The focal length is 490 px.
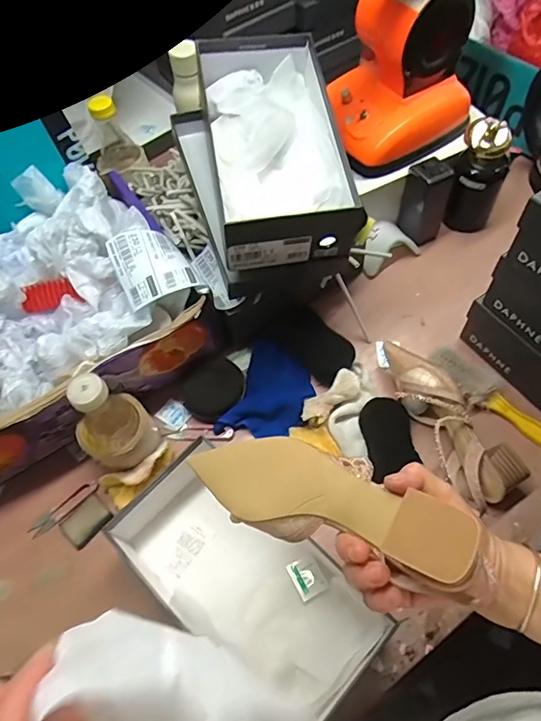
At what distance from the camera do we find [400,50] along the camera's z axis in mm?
651

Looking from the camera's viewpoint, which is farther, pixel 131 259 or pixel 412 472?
pixel 131 259

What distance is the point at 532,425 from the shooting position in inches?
25.54

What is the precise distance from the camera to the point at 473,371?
66.1cm

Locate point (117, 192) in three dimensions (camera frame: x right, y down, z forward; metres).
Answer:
(-0.234, -0.256, 0.740)

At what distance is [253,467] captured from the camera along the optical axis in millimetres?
398

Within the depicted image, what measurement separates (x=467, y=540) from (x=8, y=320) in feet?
1.946

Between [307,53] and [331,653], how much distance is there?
0.747 metres

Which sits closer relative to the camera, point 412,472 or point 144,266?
point 412,472

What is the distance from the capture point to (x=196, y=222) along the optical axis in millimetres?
691

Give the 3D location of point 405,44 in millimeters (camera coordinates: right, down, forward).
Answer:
(179, -418, 642)

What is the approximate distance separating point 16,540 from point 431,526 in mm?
558

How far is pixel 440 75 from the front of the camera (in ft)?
2.332

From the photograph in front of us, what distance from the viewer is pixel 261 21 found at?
2.889 feet

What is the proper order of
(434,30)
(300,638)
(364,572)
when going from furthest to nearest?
1. (434,30)
2. (300,638)
3. (364,572)

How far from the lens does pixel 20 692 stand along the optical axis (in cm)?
21.1

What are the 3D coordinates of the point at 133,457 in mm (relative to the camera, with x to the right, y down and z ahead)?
(-178, 126, 629)

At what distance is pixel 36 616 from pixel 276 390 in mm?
401

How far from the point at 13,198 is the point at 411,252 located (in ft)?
1.972

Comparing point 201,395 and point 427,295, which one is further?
point 427,295

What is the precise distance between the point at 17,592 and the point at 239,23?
0.954 m

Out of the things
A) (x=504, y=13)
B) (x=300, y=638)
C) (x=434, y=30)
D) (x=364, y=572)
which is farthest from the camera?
(x=504, y=13)

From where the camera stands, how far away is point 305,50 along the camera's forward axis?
0.660 m
